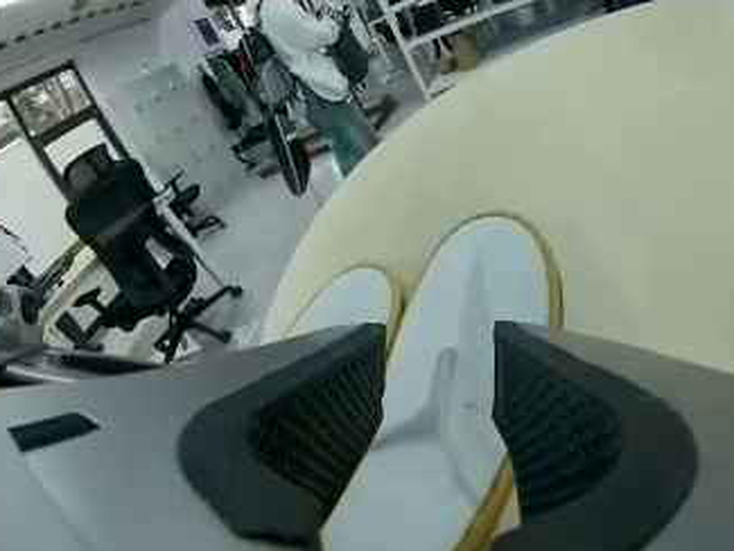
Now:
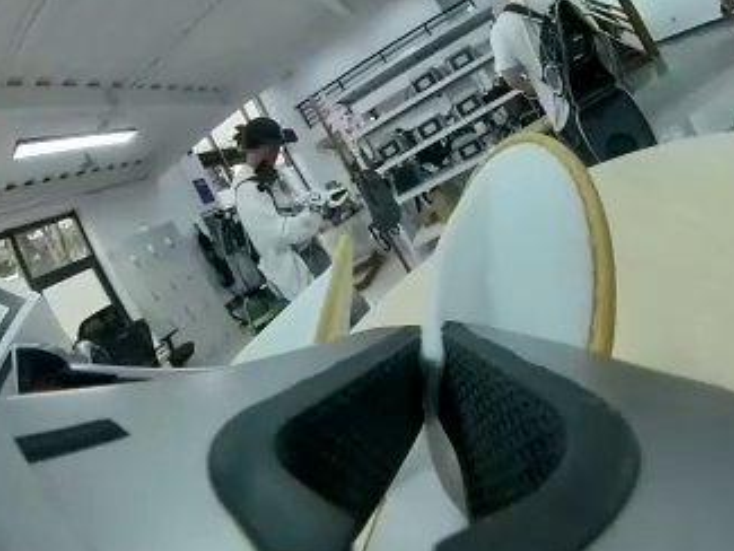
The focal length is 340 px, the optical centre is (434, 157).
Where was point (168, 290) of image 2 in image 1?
[172, 133]
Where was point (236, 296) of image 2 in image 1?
[242, 139]
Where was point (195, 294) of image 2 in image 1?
[200, 137]
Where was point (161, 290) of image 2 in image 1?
[165, 133]
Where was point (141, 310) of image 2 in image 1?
[144, 155]
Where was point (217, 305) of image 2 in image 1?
[224, 148]
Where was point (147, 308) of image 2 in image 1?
[151, 152]
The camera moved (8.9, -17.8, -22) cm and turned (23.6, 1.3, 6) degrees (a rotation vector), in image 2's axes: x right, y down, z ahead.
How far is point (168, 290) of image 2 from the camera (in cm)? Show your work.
Same point in image 1: (172, 133)
Lens distortion: too large to triangulate
Depth by eye ≈ 338.9 cm
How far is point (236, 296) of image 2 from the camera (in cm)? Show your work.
Same point in image 1: (242, 139)
Lens distortion: too large to triangulate
Depth by eye ≈ 458.1 cm
